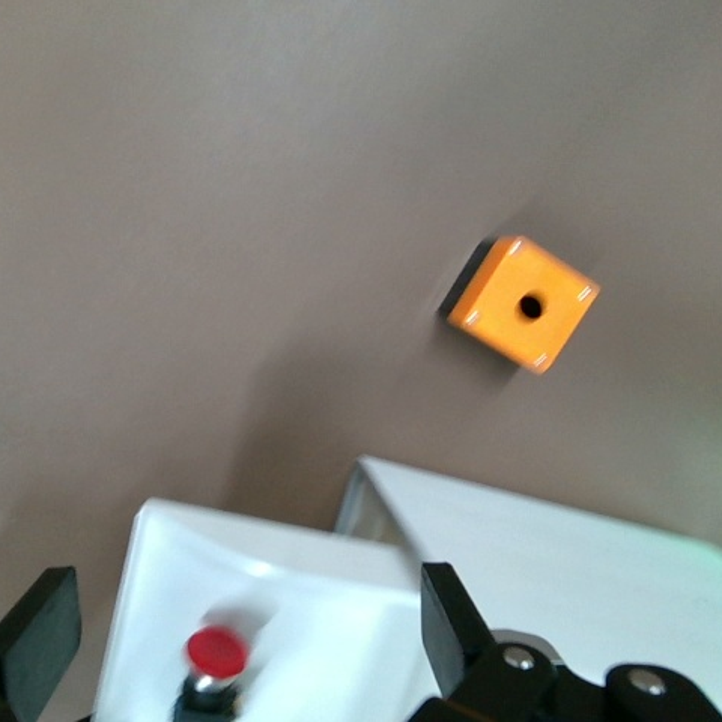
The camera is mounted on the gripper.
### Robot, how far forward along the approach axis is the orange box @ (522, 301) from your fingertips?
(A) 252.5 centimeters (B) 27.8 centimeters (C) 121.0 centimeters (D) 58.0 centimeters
B

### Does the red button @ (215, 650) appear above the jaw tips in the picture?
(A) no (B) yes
A

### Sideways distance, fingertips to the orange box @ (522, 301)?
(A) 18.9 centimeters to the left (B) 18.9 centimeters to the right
B

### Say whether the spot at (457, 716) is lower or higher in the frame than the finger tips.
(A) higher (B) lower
B

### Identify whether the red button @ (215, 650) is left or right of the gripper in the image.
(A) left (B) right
A

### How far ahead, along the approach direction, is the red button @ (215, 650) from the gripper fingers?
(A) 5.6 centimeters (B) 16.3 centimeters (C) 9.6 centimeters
B

